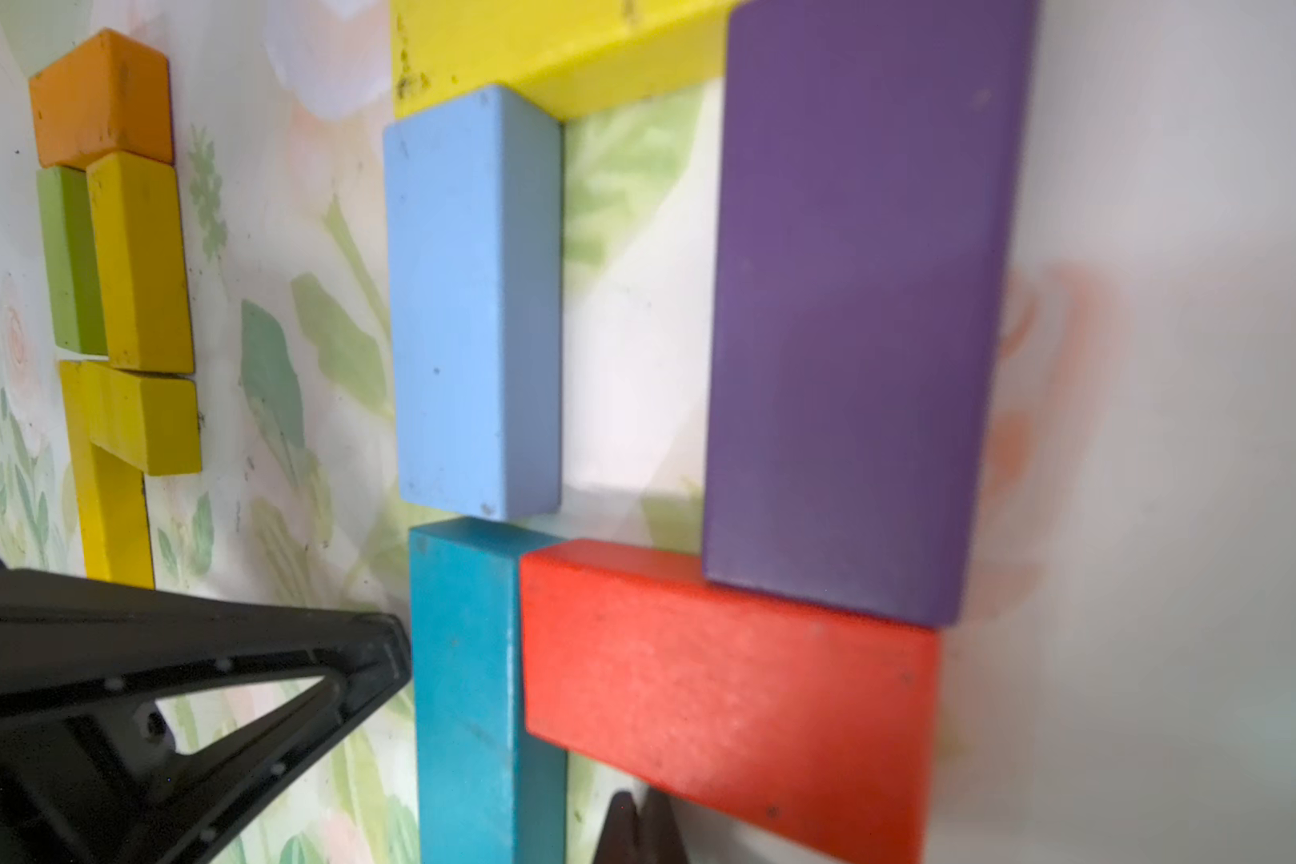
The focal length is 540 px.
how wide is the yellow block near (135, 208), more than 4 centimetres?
No.

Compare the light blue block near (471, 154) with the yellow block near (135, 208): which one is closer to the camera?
The light blue block.

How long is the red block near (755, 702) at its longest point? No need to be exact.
6 centimetres.

